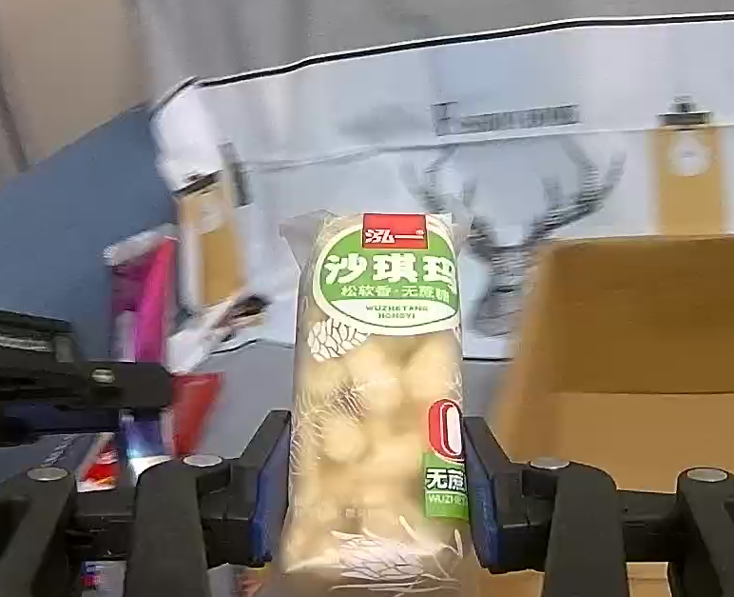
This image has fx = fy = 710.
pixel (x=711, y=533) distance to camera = 7.3 cm
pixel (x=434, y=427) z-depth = 12.7 cm
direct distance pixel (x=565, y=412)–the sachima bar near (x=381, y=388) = 29.7 cm
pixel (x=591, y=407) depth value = 40.2 cm
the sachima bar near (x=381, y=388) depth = 13.1 cm
